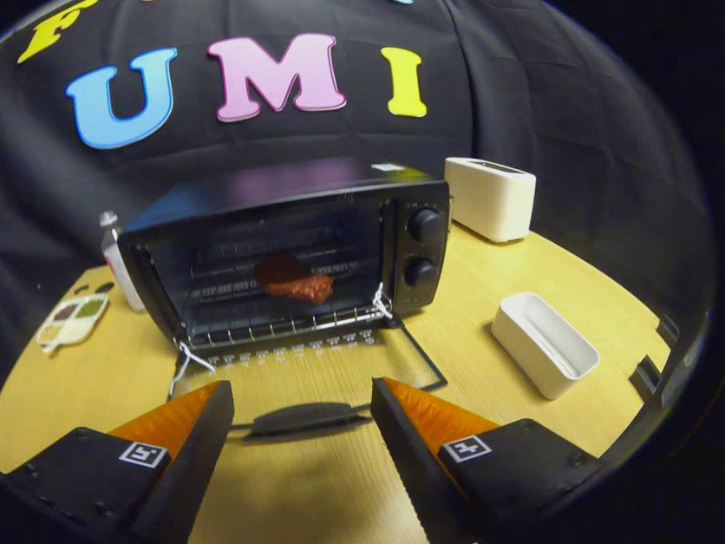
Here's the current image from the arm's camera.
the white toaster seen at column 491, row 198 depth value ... 50.7cm
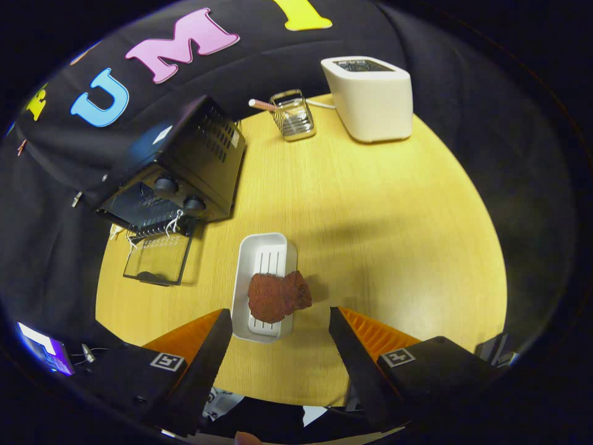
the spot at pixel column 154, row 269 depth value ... 39.0cm
